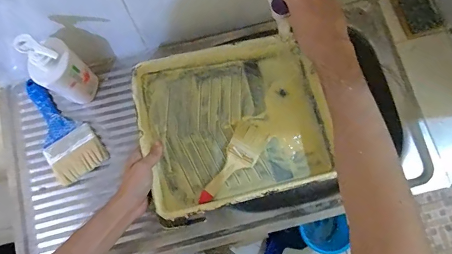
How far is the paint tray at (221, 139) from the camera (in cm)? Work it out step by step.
Edges: (140, 149), (326, 102)
Actual span parallel to the image plane ≈ 35.2 cm
Apparent span = sqrt((326 - 140)^2 + (149 - 102)^2) = 192 px
Focal length ≈ 350 px
Depth = focal length * actual span / apparent span = 350 * 35.2 / 192 = 64.2 cm
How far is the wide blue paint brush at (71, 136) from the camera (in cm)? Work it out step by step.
Edges: (26, 81), (88, 172)
Actual span parallel to the image plane ≈ 21.1 cm
Apparent span = sqrt((88 - 26)^2 + (172 - 81)^2) = 110 px
Depth = focal length * actual span / apparent span = 350 * 21.1 / 110 = 67.1 cm
